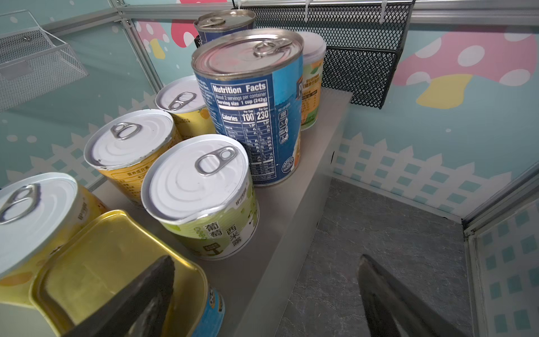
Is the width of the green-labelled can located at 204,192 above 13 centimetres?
No
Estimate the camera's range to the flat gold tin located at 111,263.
About 10.9 centimetres
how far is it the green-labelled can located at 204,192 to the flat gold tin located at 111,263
About 6.2 centimetres
